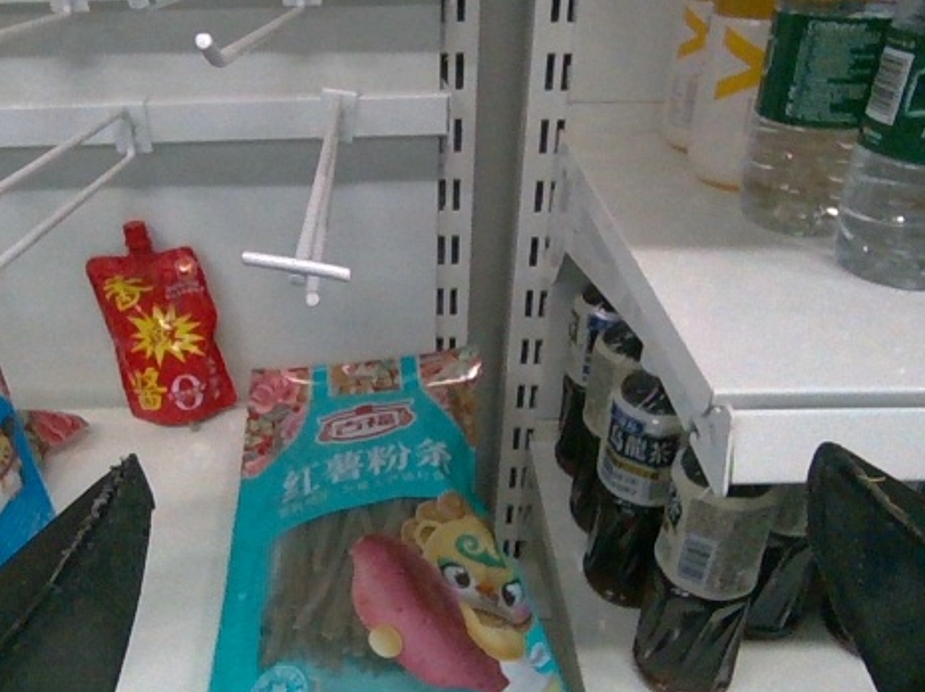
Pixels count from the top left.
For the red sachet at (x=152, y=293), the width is 9.1 cm.
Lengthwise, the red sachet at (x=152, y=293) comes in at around 17.9 cm.
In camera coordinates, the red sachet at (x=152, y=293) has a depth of 64.9 cm.
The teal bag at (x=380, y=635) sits 44.3 cm from the camera.
